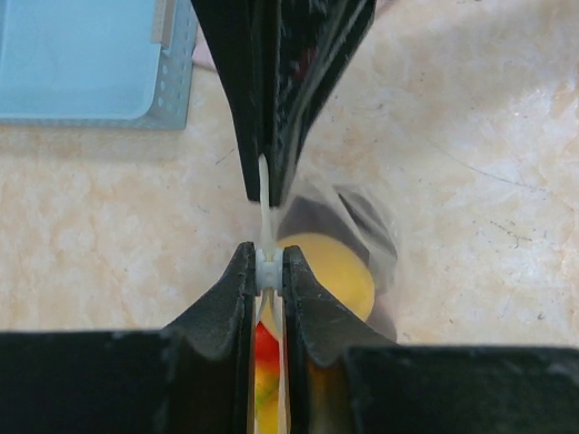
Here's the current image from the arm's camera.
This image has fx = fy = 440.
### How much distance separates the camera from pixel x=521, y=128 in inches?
13.8 inches

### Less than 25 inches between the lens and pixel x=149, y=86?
yep

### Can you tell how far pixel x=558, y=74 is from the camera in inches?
13.5 inches

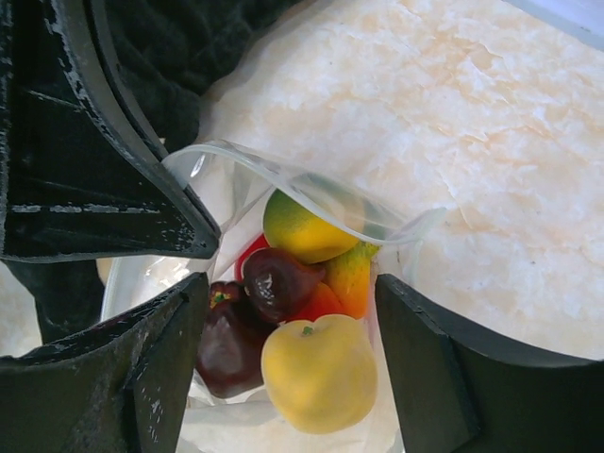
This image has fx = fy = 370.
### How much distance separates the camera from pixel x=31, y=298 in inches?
16.1 inches

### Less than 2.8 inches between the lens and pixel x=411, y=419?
nope

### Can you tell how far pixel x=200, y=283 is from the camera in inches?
5.5 inches

